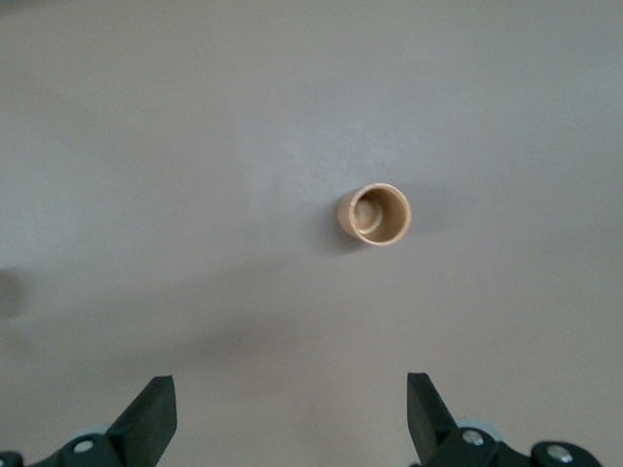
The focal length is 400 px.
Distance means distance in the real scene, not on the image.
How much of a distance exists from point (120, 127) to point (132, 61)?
10.2 centimetres

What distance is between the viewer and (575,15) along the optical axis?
62.7cm

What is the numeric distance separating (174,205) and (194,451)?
415 mm

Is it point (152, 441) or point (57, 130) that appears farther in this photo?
point (57, 130)

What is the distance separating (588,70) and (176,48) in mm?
663

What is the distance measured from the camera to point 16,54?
59.6 cm

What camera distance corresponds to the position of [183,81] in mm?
610

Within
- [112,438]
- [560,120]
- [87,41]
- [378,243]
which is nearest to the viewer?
[112,438]

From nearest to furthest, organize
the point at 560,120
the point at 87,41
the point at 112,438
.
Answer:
the point at 112,438 → the point at 87,41 → the point at 560,120

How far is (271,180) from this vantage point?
62.9 centimetres

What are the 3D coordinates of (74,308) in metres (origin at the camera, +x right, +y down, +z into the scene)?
(-0.379, 0.121, 0.631)

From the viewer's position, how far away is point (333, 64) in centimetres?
61.8

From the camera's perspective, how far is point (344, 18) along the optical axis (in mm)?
613

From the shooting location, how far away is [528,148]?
0.64 meters

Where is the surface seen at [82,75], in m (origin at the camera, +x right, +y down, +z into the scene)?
(-0.347, -0.240, 0.602)

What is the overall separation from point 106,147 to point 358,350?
0.52m

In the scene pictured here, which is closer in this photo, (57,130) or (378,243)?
(378,243)

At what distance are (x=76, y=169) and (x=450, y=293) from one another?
63.2 cm

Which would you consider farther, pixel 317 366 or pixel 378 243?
pixel 317 366

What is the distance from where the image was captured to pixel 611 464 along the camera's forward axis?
2.279 feet

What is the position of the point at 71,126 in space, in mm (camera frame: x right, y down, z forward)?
(-368, -164, 608)

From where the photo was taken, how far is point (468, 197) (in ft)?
2.12

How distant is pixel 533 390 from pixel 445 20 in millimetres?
642
